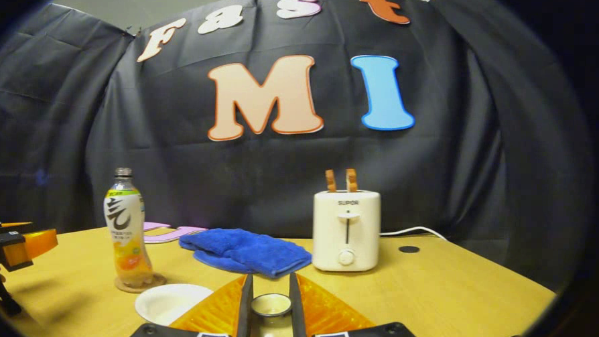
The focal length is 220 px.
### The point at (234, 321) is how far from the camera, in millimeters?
approx. 73 mm

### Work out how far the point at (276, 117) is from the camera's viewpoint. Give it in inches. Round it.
approx. 27 in

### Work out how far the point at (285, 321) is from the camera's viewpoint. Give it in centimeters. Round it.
approx. 9 cm

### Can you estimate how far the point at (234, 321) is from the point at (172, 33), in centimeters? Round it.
approx. 134 cm

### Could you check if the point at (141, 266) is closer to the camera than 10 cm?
no

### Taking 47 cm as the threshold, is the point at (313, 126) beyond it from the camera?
yes

